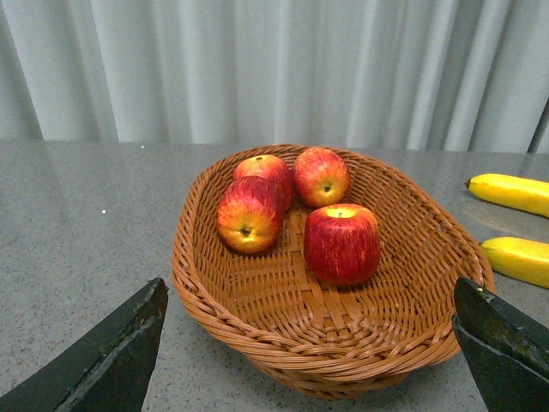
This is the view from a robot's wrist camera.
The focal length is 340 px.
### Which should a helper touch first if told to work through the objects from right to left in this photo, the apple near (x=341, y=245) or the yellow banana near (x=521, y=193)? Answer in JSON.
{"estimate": "the yellow banana"}

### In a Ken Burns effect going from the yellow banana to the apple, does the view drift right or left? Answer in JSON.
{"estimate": "left"}

